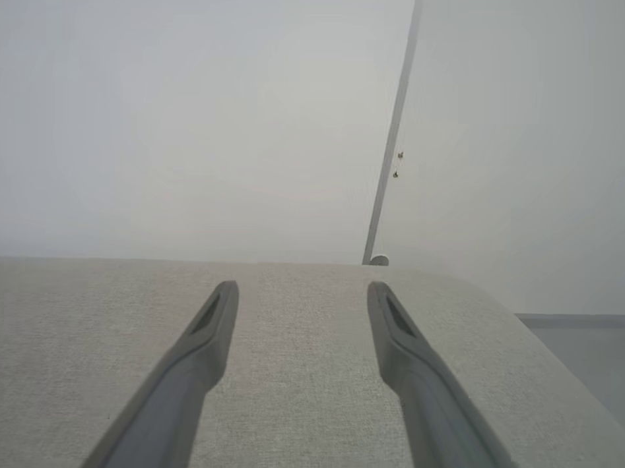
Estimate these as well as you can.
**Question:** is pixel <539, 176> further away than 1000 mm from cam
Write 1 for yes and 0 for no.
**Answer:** 0

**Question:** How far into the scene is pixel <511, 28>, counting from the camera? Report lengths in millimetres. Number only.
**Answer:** 554

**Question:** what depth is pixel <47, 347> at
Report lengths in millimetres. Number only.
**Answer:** 246

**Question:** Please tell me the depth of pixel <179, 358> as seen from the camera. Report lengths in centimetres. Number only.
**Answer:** 7.2

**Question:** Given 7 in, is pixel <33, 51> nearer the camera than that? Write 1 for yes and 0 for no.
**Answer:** 0

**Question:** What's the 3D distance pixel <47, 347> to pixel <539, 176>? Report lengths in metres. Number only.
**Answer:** 0.820

